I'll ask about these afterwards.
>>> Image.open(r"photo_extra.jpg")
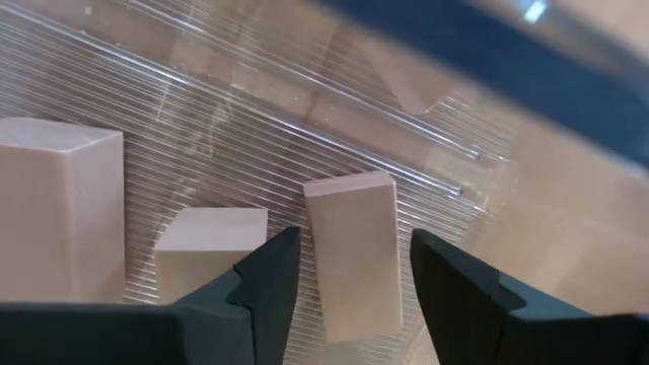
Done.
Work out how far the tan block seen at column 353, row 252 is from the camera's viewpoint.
107 mm.
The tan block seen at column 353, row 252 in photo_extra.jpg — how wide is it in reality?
28 mm.
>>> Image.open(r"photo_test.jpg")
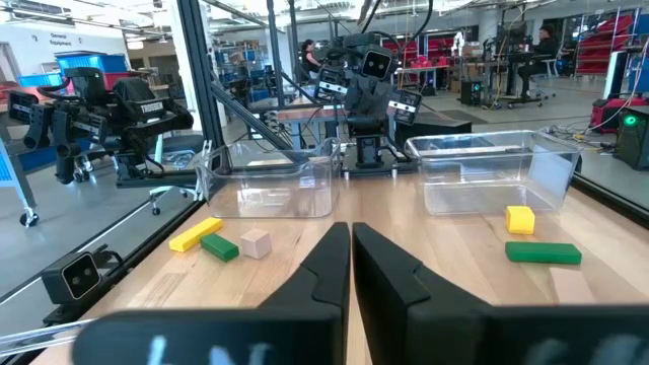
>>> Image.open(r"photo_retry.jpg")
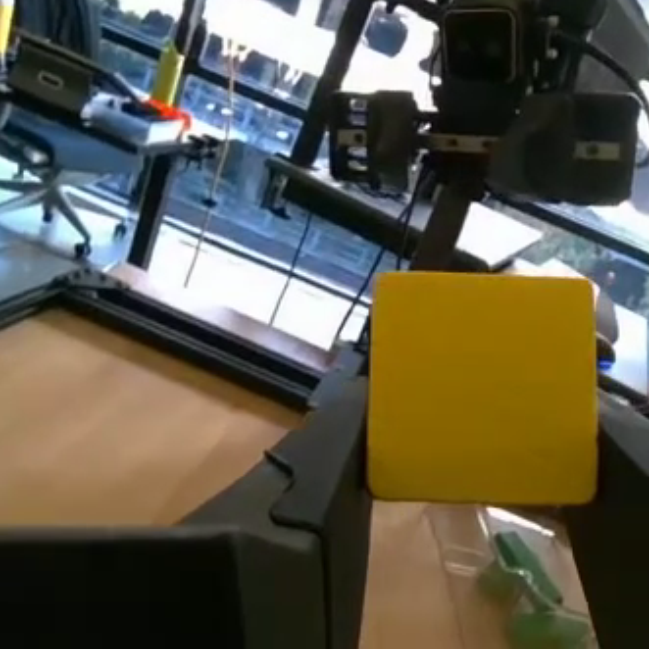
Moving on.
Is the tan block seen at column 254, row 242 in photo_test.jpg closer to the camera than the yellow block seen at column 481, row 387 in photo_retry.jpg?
No.
